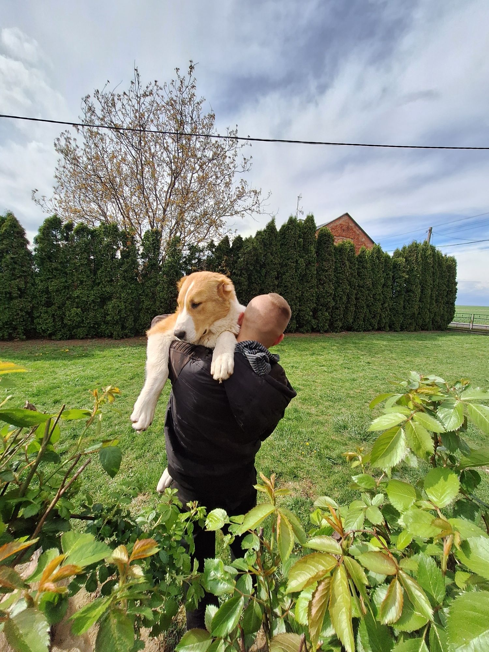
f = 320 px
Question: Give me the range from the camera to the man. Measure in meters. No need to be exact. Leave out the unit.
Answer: 1.5

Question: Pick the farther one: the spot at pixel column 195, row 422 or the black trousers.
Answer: black trousers

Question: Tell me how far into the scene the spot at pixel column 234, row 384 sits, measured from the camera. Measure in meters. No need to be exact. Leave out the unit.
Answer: 1.4

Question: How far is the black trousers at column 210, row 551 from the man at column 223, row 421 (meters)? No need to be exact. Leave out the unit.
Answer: 0.9

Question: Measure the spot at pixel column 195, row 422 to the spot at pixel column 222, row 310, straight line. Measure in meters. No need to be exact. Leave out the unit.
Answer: 0.7

